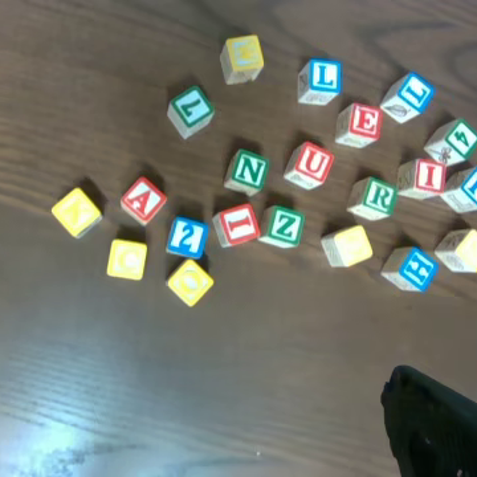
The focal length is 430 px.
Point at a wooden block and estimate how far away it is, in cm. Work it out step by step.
Pixel: (77, 212)
Edges: (63, 197), (90, 228)
Span in the image = √((90 - 63)² + (228 - 197)²) = 41 px
Physical span ≈ 3.4 cm
Depth = focal length × physical span / span in the image = 430 × 3.4 / 41 = 35.7 cm
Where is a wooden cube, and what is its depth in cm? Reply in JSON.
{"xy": [465, 251], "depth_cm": 39.9}
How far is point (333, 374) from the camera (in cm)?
40.6
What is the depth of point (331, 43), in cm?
43.3
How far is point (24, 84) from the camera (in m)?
0.393
